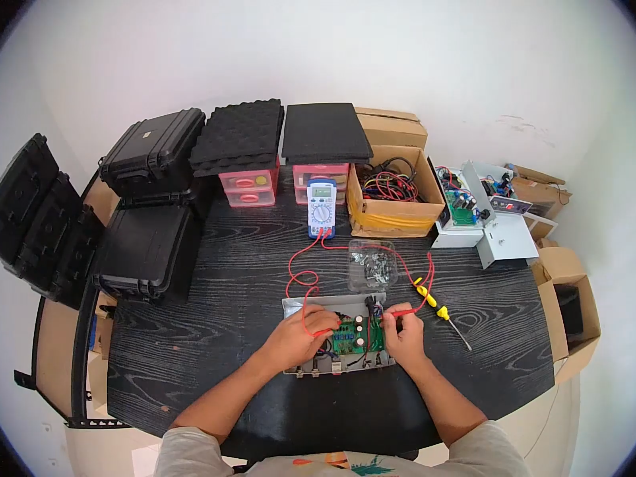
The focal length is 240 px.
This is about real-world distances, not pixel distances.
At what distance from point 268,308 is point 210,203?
0.348m

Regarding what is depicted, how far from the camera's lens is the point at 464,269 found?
0.544m

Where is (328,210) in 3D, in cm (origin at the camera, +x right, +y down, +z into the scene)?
(2.4, -6.5, 56.0)

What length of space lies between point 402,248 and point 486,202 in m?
0.265

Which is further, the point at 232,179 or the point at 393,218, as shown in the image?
the point at 232,179

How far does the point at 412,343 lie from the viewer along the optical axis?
1.265 feet

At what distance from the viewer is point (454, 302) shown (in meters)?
0.502

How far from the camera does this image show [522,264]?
0.547 meters

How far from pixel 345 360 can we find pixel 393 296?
18.6cm

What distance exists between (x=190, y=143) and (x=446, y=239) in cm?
67.4

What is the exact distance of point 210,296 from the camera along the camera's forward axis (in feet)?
1.670

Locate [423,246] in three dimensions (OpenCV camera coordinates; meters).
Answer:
(0.267, 0.021, 0.579)

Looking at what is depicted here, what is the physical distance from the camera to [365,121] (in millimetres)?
908

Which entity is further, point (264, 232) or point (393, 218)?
point (264, 232)

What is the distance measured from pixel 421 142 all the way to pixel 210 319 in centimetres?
94.8

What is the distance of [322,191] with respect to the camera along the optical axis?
556mm

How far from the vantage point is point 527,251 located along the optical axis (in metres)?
0.519

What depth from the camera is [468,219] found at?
53.6cm

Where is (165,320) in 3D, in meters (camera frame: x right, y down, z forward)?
(-0.356, 0.192, 0.464)

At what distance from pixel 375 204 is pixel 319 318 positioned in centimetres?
25.5
